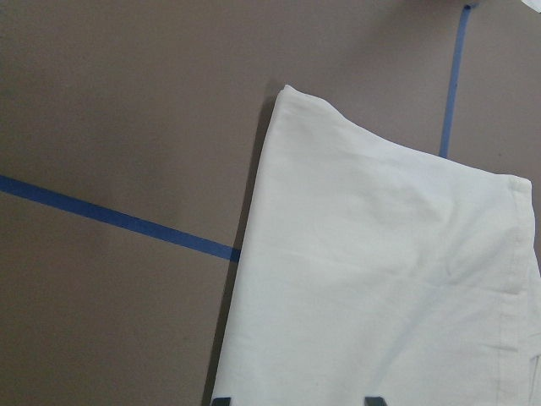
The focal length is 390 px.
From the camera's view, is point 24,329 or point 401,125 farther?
point 401,125

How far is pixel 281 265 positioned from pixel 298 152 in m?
0.097

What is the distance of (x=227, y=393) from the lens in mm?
281

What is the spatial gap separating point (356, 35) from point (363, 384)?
1.043 feet

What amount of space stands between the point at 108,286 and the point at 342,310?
0.599 ft

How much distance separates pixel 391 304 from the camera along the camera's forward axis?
34.3cm

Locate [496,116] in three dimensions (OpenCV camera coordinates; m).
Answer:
(0.250, -0.099, 0.435)

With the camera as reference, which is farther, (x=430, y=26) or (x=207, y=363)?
(x=430, y=26)

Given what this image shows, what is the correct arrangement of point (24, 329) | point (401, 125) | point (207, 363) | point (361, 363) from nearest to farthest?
point (24, 329) < point (207, 363) < point (361, 363) < point (401, 125)

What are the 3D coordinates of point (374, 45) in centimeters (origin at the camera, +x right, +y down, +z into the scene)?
(10.2, -15.8, 38.8)

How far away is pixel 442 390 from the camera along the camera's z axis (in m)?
0.343

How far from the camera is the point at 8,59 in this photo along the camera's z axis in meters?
0.271

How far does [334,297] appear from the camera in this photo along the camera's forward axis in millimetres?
325

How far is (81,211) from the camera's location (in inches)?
10.58

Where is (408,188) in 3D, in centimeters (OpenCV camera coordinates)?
(13.0, -1.6, 37.2)

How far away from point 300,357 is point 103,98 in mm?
245

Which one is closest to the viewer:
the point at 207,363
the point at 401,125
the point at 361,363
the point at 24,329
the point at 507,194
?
the point at 24,329

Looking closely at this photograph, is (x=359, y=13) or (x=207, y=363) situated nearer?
(x=207, y=363)

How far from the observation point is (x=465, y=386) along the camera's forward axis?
351 mm

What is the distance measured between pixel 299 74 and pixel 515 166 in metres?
0.266

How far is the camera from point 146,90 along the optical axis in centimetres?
30.1

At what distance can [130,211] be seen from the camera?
280 millimetres

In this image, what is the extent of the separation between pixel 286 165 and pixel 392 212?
11.1 centimetres
